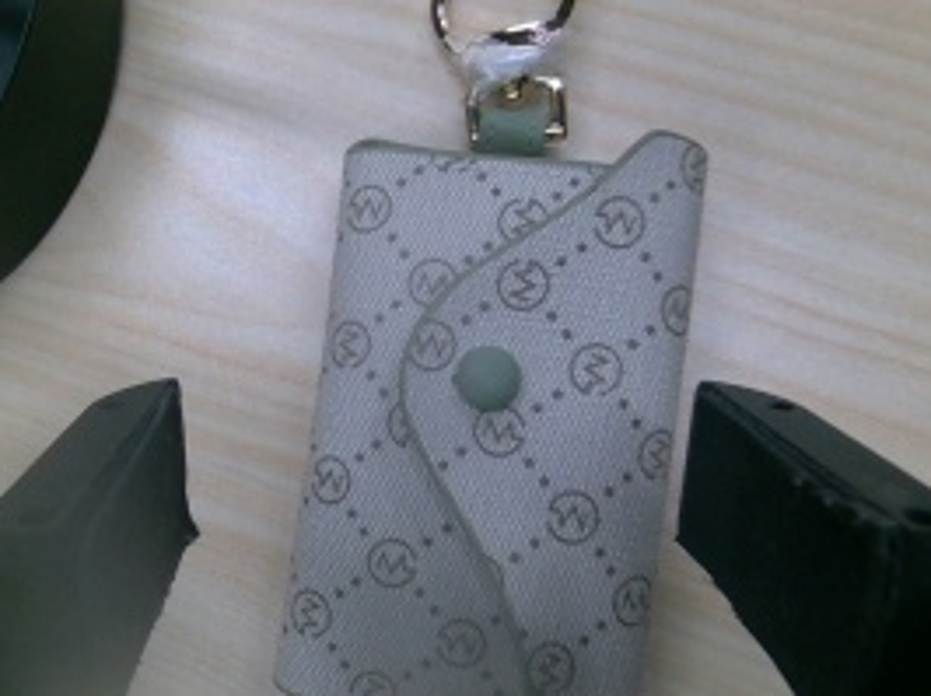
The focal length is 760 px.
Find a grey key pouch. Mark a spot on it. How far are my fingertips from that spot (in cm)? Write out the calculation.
Where the fingertips would meet: at (426, 424), depth ~ 11.2 cm
Grey key pouch: at (498, 470), depth ~ 12.3 cm
Forward = object depth - fingertip depth = 12.3 - 11.2 = 1.1 cm
Right of the fingertips ~ 1.3 cm
Down from the fingertips ~ 0.8 cm
Total distance = sqrt(forward**2 + right**2 + down**2) = sqrt(1.1**2 + 1.3**2 + 0.8**2) = 1.9 cm
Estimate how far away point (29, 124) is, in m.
0.141
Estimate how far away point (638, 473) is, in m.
0.124
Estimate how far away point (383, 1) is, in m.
0.154
